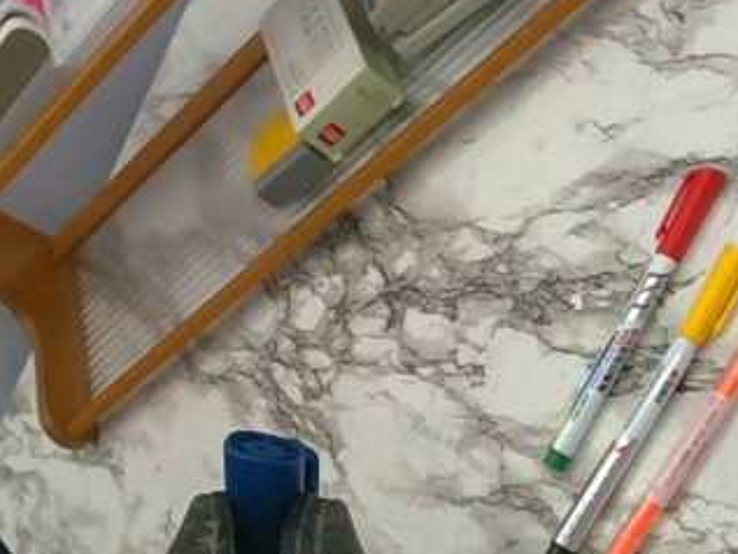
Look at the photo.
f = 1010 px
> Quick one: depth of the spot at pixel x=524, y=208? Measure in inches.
Around 19.8 inches.
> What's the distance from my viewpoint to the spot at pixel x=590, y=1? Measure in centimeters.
Around 50.8 centimeters.
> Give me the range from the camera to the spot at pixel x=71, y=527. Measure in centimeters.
Around 64.6 centimeters.
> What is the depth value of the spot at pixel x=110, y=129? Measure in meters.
Around 0.800 meters.
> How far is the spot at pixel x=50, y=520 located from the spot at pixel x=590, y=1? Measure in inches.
Around 18.4 inches.
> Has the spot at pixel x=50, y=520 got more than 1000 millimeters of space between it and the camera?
No.
